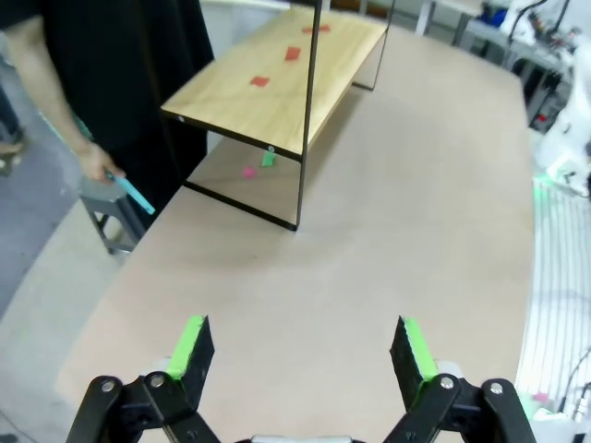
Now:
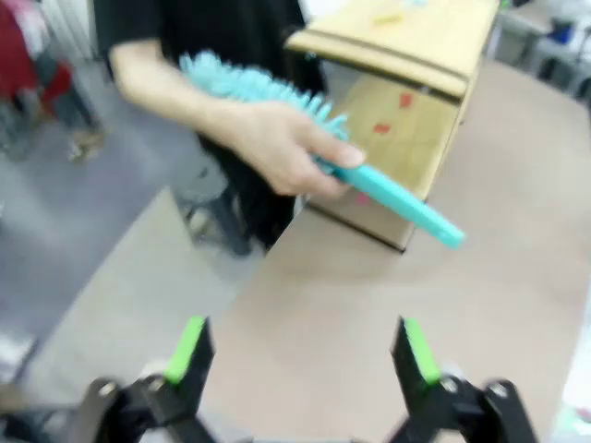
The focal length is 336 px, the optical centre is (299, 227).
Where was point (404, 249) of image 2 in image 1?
[295, 227]
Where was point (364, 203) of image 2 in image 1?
[251, 178]
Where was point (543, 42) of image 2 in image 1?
[473, 24]
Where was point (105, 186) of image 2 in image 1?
[25, 198]
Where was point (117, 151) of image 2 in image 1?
[37, 161]
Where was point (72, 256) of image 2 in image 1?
out of view
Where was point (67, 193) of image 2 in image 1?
out of view
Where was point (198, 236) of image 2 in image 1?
[114, 244]
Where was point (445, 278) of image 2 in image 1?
[351, 257]
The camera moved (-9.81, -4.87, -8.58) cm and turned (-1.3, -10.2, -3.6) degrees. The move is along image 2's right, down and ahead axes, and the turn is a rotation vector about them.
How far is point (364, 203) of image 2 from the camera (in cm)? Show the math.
In image 1: (251, 178)
Lens distortion: small
With the camera's turn undone = (251, 178) rotated by (1.3, 10.2, 3.6) degrees = (314, 170)
Parallax in x = 314 − 364 = -50 px
Pixels from centre = 314 − 299 = 15 px
Depth = (focal length × move right − pixels from centre × move ahead) ÷ parallax = (336 × (-9.81) − 15 × (-8.58)) ÷ (-50) = (-3296.16 − (-128.7)) ÷ (-50) = -3167.46 ÷ (-50) = 63.3 cm
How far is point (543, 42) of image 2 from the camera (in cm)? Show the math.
In image 1: (473, 24)
Lens distortion: too large to triangulate
Estimated depth ≈ 129.5 cm
